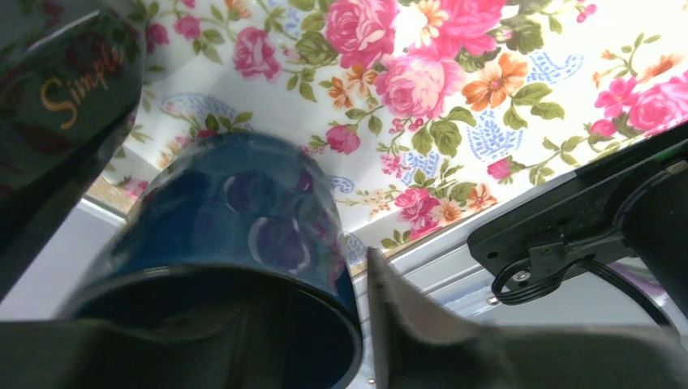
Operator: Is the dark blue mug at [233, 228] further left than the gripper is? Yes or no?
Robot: yes
